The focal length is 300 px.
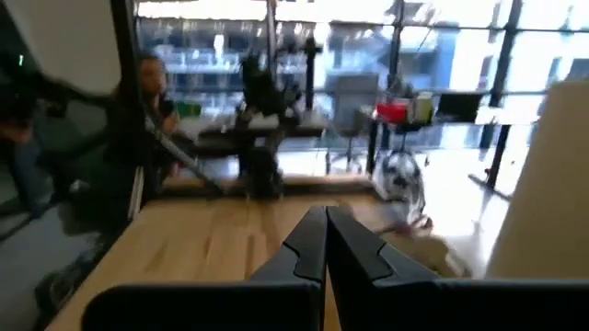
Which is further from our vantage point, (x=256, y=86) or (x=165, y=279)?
(x=256, y=86)

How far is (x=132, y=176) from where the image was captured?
3.019ft

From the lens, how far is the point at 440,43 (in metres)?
3.675

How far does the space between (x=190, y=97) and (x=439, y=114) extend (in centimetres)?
276.7

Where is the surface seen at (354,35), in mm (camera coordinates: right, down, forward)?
(654, -1559, 3530)

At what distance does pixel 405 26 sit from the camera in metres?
3.571

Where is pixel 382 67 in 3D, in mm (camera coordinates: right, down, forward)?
(1019, -1219, 3662)

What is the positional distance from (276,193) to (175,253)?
0.378 metres

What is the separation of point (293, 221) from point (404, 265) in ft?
2.713

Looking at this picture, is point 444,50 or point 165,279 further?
point 444,50

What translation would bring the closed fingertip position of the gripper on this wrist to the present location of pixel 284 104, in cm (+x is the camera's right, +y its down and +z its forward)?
(-5.0, -18.3, 68.3)

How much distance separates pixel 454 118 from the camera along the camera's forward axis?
294.0 cm

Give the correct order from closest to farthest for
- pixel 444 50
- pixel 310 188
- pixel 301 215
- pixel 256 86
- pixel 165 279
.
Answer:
pixel 165 279
pixel 256 86
pixel 301 215
pixel 310 188
pixel 444 50

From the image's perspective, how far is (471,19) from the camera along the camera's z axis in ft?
11.754

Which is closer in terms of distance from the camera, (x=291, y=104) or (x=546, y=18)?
(x=291, y=104)

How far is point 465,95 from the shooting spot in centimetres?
297.8

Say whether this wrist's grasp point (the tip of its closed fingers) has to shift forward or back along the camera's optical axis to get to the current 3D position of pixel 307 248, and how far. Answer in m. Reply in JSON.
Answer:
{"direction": "back", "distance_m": 0.038}

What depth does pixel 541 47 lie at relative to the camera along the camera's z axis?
3.669m

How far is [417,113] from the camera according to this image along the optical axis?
114.83 inches

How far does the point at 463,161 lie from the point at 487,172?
2.197ft

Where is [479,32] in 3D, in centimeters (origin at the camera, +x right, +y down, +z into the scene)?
(221.4, -165.3, 364.2)

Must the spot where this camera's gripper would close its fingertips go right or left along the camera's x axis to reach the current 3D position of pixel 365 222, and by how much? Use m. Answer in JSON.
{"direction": "right", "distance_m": 0.182}

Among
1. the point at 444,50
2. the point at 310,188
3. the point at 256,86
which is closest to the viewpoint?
the point at 256,86

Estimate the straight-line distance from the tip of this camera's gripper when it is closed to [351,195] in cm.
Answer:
95.8

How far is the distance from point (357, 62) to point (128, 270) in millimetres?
3496

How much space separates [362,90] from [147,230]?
3.267 meters

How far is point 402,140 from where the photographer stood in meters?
3.760
